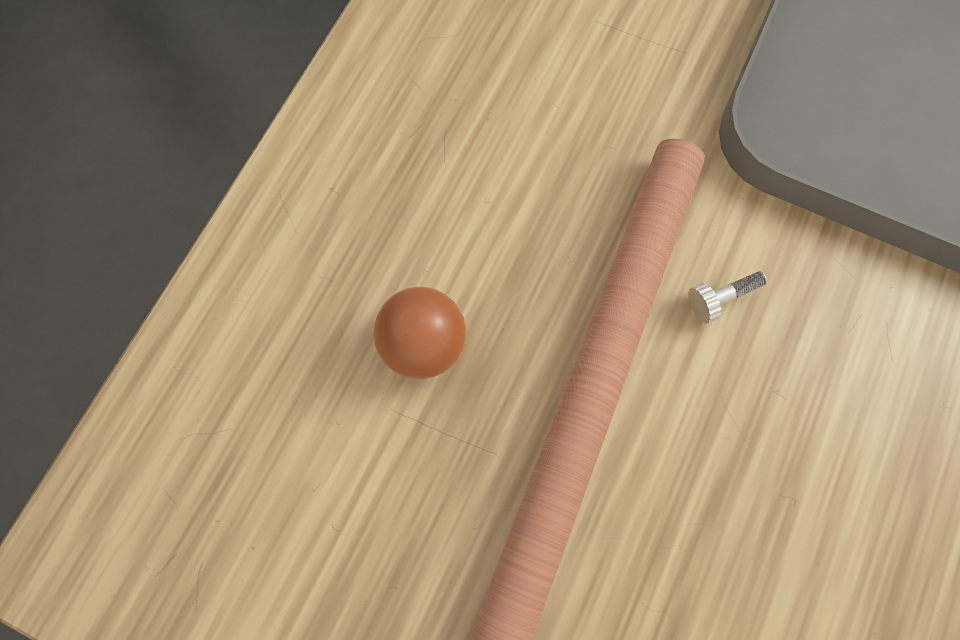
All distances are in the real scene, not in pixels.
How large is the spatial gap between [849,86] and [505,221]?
204 millimetres

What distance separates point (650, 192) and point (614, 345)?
8.1 cm

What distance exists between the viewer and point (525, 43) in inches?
15.76

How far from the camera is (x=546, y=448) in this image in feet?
1.046

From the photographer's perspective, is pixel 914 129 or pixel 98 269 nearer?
pixel 914 129

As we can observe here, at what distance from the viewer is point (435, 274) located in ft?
1.187

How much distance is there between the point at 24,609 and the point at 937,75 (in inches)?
20.80

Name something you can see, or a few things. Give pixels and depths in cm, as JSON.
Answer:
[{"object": "ball", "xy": [419, 332], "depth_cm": 31.0}]

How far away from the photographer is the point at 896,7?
0.405 metres

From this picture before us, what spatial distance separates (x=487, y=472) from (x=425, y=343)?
0.071 m

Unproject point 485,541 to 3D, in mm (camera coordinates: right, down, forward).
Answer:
(2, 101, 326)

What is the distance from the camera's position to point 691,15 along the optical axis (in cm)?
40.6

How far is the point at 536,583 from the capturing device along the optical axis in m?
0.298

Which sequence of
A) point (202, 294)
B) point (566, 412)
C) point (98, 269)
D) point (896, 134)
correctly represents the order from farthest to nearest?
point (98, 269) → point (896, 134) → point (202, 294) → point (566, 412)

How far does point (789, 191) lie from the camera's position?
0.365 metres

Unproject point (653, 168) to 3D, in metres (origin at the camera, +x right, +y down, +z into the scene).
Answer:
(0.087, -0.076, 0.357)

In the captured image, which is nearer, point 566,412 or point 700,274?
point 566,412

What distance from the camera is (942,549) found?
0.326 m
